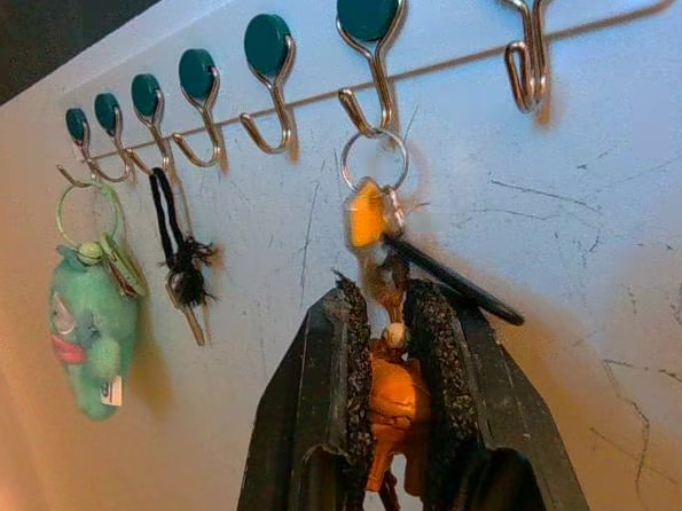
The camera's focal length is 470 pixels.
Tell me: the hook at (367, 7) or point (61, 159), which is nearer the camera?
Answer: The hook at (367, 7)
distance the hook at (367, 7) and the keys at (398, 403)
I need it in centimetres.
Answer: 9.3 cm
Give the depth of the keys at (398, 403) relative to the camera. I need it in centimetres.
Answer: 8.2 cm
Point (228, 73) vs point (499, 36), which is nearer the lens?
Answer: Point (499, 36)
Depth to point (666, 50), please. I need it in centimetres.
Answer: 8.6 cm
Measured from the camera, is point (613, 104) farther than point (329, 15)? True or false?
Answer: False
